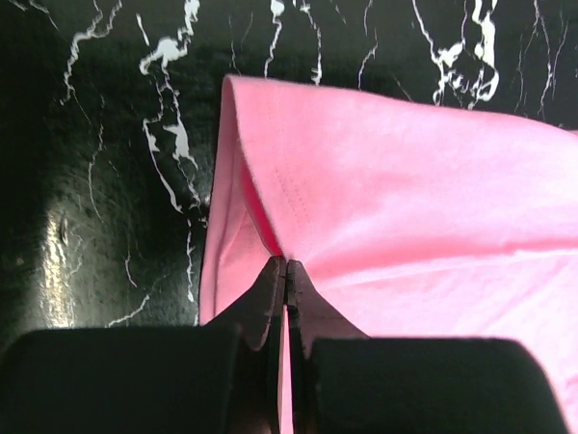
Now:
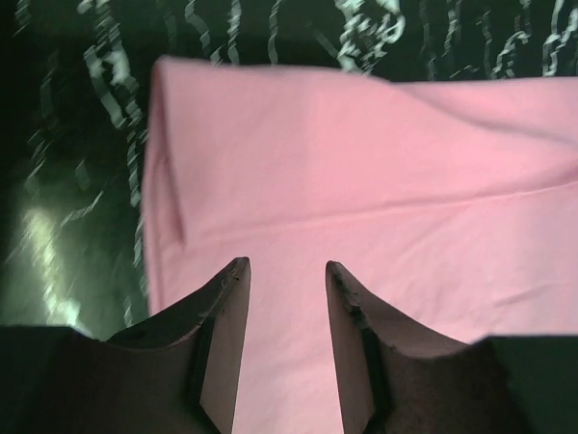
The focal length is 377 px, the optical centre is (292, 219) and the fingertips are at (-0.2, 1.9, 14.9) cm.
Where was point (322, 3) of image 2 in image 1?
[415, 57]
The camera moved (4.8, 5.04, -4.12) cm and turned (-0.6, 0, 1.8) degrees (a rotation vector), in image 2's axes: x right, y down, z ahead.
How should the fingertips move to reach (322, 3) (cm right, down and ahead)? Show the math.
Match in image 1: (415, 57)
Lens distortion: small
Without the rotation = (415, 57) rotated by (0.6, 0, -1.8) degrees = (410, 48)
Parallax in x = 410 - 322 = 88 px
Pixels from centre = 410 - 292 = 118 px
Depth = (focal length * move right - pixels from centre * move ahead) / parallax = (377 * 4.8 - 118 * (-4.12)) / 88 = (1809.6 - (-486.16)) / 88 = 2295.76 / 88 = 26.1 cm
Right of the camera = (x - centre x) * depth / focal length = (322 - 292) * 26.1 / 377 = 2.1 cm
Down from the camera = (y - centre y) * depth / focal length = (3 - 219) * 26.1 / 377 = -15.0 cm
From the fingertips = (right, down, depth) - fingertips = (2.1, -15.0, 26.1) - (-0.2, 1.9, 14.9) = (2.3, -16.9, 11.2) cm
Between the fingers? no
